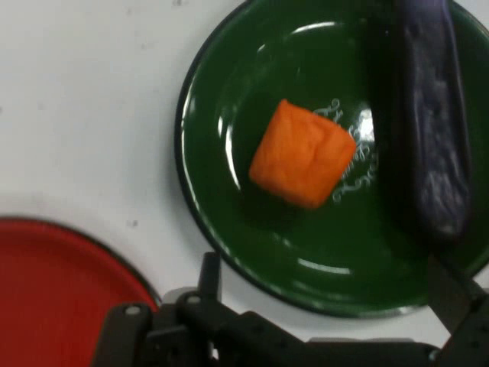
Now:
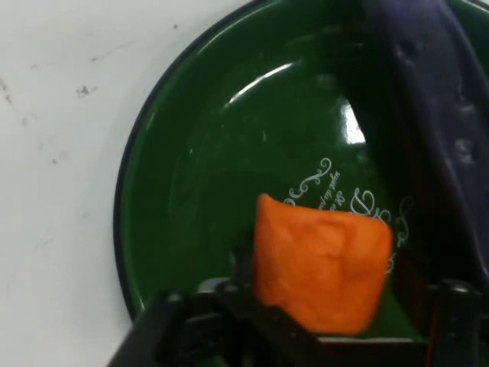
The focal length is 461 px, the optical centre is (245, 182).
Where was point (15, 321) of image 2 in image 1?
[82, 138]
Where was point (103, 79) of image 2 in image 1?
out of view
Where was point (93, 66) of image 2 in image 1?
out of view
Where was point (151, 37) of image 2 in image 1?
out of view
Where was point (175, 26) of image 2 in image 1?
out of view
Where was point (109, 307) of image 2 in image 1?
[151, 148]
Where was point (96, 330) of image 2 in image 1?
[138, 161]
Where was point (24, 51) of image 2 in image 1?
out of view
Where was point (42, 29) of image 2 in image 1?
out of view
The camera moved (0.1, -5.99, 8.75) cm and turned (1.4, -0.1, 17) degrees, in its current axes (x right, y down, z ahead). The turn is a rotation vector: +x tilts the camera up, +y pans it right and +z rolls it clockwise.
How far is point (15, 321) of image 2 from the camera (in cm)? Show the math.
Match in image 1: (82, 138)
Lens distortion: small
Corrected for the turn = (82, 138) rotated by (-1.4, 0.1, -17) degrees = (79, 199)
Parallax in y = 199 - 321 = -122 px
Pixels from centre = 199 - 182 = 17 px
Depth = (focal length * move down - pixels from centre * move ahead) / parallax = (461 * (-5.99) - 17 * 8.75) / (-122) = (-2761.39 - 148.75) / (-122) = -2910.14 / (-122) = 23.9 cm
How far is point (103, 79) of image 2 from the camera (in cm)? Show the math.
Match in image 1: out of view, so can't triangulate
Depth by eye ~ 25.9 cm
